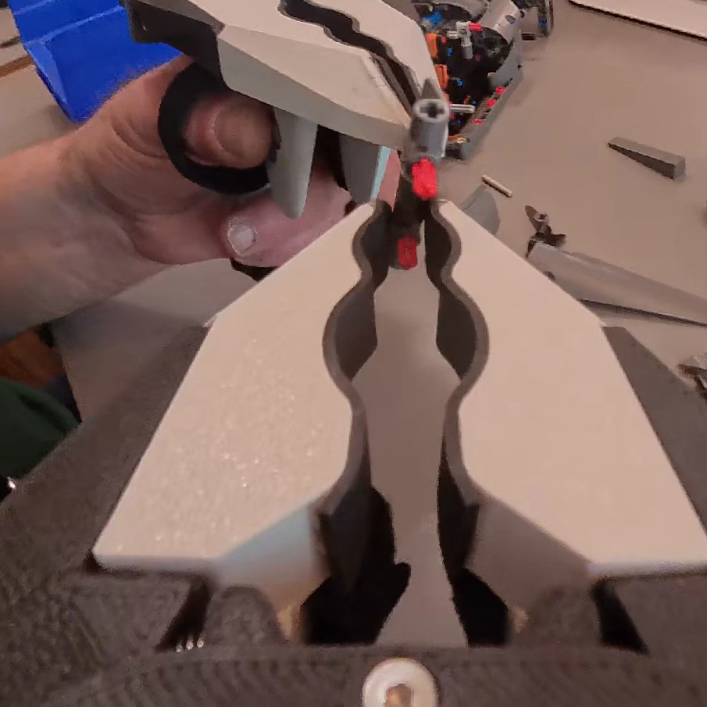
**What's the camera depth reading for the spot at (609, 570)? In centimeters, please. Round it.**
6 centimetres

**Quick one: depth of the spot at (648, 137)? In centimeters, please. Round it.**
33 centimetres

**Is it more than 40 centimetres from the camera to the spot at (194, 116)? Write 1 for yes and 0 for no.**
0

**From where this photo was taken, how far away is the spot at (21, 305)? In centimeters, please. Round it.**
31 centimetres

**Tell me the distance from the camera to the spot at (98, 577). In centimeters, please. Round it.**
7 centimetres

